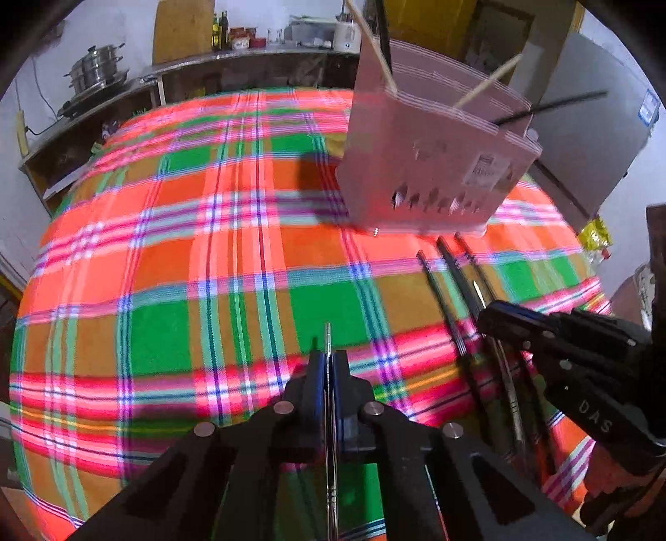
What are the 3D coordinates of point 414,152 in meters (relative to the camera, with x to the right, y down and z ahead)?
(0.053, -0.088, 0.138)

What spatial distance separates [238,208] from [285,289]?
0.08m

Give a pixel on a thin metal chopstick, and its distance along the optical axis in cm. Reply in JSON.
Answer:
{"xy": [327, 337], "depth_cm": 14.2}

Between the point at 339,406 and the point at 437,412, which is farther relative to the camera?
the point at 437,412

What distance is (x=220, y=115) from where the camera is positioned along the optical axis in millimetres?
271

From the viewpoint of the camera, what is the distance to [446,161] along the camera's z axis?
0.14 metres

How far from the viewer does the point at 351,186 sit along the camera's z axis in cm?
19.7

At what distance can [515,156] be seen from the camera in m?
0.14

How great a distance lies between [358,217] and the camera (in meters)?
0.19

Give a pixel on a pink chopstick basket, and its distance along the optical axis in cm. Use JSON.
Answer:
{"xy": [433, 166], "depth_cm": 14.9}

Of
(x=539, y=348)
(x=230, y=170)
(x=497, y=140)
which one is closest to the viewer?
(x=539, y=348)

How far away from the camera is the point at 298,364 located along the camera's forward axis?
140 millimetres

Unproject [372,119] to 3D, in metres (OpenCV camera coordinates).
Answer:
(0.028, -0.113, 0.140)

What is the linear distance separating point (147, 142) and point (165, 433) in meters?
0.34

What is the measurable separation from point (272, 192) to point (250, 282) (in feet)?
0.29

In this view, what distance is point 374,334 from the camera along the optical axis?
0.15 meters

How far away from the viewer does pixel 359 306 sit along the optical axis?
0.16 meters

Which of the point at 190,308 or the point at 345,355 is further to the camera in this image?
the point at 190,308

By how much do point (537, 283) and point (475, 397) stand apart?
0.509 ft

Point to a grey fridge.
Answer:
(591, 137)
